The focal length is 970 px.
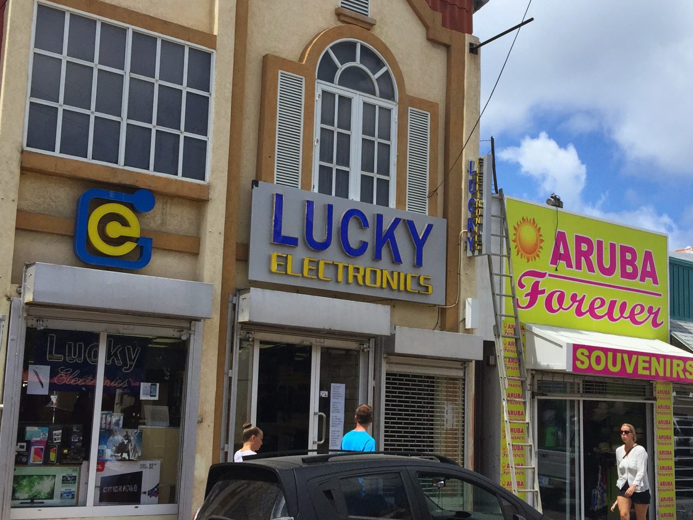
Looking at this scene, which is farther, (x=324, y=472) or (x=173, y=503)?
(x=173, y=503)

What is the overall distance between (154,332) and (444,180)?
5452mm

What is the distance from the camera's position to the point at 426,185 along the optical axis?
15.3 m

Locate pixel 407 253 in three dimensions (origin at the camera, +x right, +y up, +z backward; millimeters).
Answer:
(922, 97, -14714)

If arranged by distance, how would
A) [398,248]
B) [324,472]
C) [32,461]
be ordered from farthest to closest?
[398,248], [32,461], [324,472]

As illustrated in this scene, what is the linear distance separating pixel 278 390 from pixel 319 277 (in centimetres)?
167

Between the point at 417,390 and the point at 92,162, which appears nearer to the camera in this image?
the point at 92,162

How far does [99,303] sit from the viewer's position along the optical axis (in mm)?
11530

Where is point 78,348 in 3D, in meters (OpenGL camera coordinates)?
(-3.24, -1.07, -12.05)

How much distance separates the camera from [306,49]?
47.0 feet

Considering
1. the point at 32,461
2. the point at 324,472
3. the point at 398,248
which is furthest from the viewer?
the point at 398,248

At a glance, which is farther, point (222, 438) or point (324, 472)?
point (222, 438)

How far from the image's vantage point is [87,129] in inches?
484

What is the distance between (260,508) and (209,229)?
21.0 ft

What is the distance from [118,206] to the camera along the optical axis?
1223 cm

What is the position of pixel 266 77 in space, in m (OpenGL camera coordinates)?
(-1.12, 2.56, -13.77)

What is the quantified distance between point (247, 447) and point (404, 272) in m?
4.66

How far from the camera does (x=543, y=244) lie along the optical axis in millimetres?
16163

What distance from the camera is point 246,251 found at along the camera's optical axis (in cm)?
1330

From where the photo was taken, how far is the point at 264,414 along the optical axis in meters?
13.3

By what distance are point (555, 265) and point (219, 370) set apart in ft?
21.0

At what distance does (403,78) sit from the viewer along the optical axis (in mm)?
15363

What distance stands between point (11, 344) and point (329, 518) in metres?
5.84
